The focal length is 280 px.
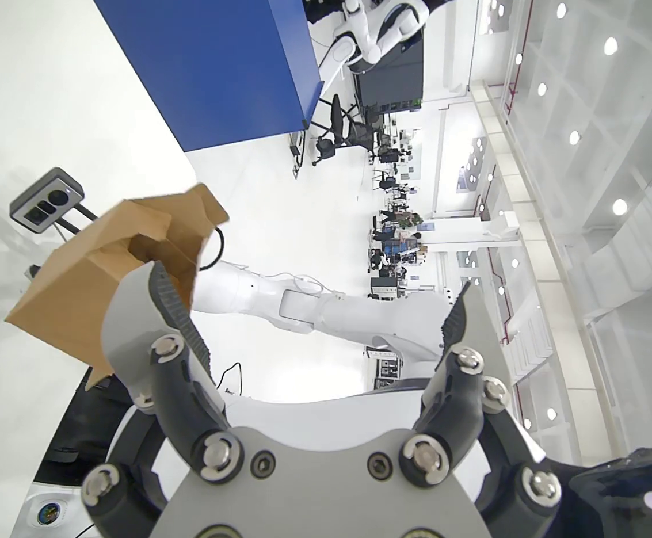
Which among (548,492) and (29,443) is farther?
(29,443)

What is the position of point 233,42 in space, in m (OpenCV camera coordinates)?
(-0.263, -0.644, 0.757)

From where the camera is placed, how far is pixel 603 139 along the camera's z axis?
172.12 inches

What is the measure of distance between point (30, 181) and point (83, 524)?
2.748 ft

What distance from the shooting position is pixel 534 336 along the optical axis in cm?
553.1

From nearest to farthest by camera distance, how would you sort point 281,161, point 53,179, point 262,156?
point 53,179
point 262,156
point 281,161

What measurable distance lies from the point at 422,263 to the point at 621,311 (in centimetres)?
377.7

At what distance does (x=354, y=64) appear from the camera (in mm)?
2109

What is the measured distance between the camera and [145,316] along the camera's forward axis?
0.087 metres

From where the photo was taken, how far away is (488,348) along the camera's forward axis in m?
0.093

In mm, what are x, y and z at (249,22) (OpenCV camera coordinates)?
(-205, -662, 710)

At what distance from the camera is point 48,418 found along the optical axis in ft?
1.063

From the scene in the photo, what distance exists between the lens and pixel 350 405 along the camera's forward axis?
14.64 inches

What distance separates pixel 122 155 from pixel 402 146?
284.04 inches

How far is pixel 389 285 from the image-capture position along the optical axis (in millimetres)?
6550

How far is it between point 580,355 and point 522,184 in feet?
12.098

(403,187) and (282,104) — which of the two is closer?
(282,104)

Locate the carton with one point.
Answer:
[94, 285]
